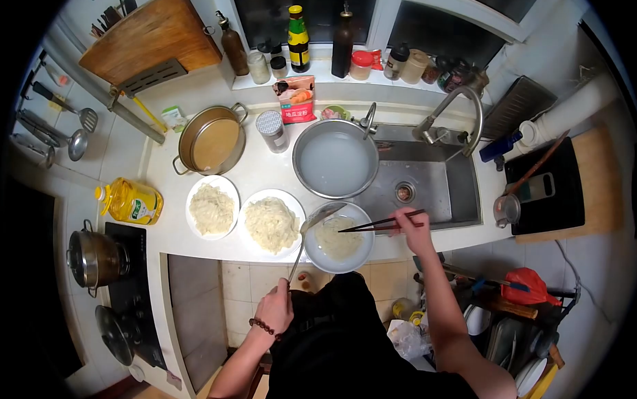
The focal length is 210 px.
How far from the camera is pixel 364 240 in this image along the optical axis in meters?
0.671

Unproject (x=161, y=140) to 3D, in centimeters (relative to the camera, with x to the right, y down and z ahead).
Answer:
(-76.5, -27.6, 78.1)

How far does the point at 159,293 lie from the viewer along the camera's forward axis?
0.679 meters

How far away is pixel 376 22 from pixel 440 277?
0.773m

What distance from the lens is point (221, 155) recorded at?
79.2 cm

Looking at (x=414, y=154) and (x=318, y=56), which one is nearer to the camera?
(x=318, y=56)

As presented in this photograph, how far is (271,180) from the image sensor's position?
2.475ft

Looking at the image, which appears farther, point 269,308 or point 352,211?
point 352,211

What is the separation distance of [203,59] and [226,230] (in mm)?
555

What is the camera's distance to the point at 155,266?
27.92 inches

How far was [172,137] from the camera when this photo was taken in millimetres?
789

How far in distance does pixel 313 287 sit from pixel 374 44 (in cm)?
143.3

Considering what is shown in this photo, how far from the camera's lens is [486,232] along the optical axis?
0.700m

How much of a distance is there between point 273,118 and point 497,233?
1.033 m

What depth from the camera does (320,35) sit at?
2.252ft

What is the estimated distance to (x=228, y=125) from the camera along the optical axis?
0.794 meters

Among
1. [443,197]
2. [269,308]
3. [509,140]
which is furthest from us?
[443,197]

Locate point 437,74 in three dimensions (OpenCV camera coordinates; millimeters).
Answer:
(441, -466, 594)

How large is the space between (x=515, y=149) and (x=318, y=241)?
983mm

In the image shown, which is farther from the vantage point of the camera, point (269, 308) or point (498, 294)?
point (498, 294)

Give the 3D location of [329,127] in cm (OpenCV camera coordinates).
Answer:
(3.3, -23.1, 65.3)

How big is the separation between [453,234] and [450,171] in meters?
0.392

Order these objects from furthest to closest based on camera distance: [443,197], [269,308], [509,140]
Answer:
1. [443,197]
2. [509,140]
3. [269,308]
